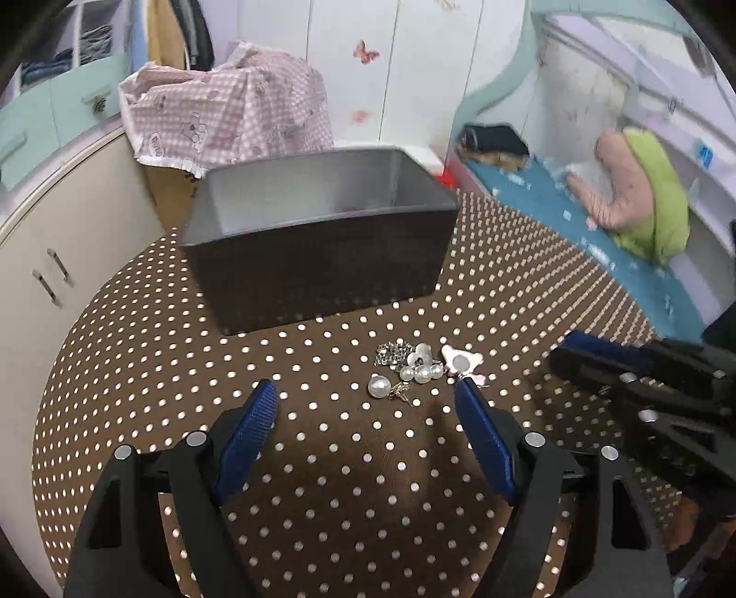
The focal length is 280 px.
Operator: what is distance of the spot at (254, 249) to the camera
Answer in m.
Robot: 0.119
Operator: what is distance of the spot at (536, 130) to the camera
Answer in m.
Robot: 1.216
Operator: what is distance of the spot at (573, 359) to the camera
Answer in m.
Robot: 0.118
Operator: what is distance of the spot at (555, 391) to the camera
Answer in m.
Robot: 0.147
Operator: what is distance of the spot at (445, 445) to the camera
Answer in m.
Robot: 0.127
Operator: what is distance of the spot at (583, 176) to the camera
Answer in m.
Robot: 1.012
